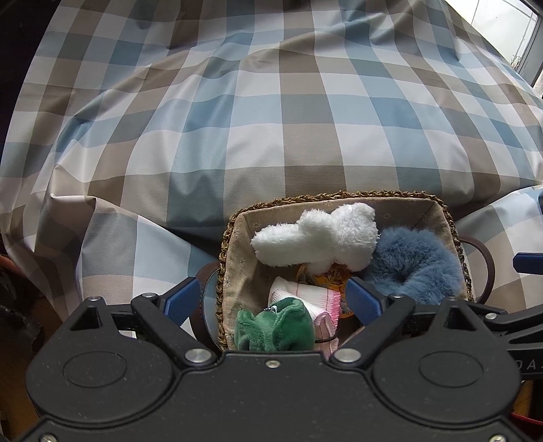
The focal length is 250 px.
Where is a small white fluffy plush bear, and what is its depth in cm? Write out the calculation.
Pixel: (321, 238)
Opposite edges: (255, 252), (378, 233)
Apparent size = sqrt((378 - 255)**2 + (252 - 233)**2) = 124 px
True size ~ 11.0 cm
Depth = focal length * true size / apparent size = 250 * 11.0 / 124 = 22.2 cm
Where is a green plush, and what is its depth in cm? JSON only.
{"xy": [285, 330], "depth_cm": 14.5}
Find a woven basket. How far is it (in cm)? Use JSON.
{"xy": [244, 283], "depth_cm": 22.5}
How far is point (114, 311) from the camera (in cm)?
8.0
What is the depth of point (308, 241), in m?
0.210
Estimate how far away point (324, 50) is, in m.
0.365
